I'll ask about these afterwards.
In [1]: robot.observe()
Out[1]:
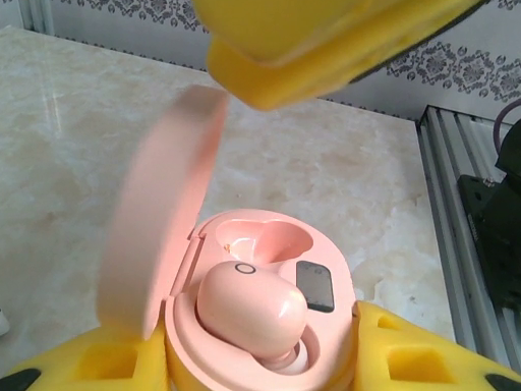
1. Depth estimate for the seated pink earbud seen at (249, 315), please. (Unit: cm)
7.0 centimeters.
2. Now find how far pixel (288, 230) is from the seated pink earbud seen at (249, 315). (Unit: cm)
4.4 centimeters.
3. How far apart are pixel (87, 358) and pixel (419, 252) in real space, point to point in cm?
37.7 centimeters.
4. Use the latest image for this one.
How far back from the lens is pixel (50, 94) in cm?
52.4 centimeters.
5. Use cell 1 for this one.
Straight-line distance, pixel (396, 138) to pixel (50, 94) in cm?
48.1 centimeters.
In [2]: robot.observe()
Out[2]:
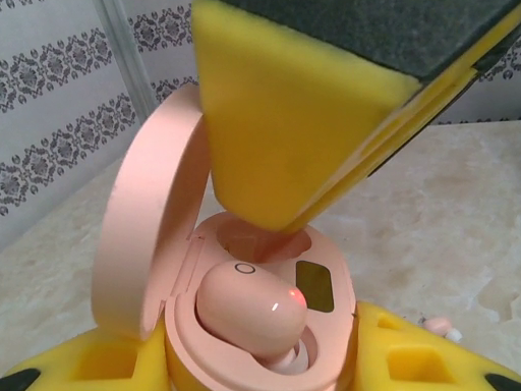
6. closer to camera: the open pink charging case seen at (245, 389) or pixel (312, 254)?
The open pink charging case seen at (245, 389).
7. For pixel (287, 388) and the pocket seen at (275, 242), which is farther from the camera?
The pocket seen at (275, 242).
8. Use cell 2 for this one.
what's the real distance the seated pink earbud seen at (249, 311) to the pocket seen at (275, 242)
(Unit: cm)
3.8 centimeters.
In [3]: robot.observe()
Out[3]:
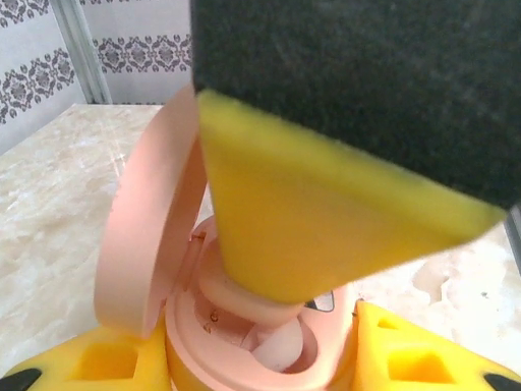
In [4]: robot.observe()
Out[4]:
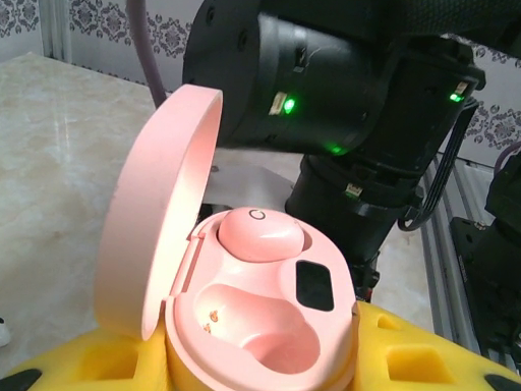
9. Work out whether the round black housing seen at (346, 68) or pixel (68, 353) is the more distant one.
The round black housing seen at (346, 68).
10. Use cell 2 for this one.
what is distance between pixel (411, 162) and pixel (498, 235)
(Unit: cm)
17.4 centimeters.
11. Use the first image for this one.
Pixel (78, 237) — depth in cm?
34.4 centimeters.
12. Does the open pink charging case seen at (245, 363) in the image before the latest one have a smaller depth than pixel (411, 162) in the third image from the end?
Yes.
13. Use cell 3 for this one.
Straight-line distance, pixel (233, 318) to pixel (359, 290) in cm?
29.0 centimeters.
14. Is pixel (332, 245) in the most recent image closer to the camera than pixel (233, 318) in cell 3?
No.
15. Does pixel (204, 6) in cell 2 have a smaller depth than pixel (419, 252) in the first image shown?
Yes.
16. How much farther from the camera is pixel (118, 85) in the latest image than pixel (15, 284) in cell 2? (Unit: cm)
18.1 centimeters.
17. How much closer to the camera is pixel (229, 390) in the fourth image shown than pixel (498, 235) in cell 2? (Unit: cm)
32.3 centimeters.
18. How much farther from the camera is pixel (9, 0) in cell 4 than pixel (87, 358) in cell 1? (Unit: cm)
58.7 centimeters.
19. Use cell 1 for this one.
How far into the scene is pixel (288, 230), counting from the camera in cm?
11.1 centimeters.
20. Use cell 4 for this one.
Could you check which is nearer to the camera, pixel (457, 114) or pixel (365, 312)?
Pixel (365, 312).
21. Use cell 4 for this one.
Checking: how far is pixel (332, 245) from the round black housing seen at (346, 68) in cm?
6.5 centimeters.
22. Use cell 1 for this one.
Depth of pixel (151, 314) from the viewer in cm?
6.8 centimeters.
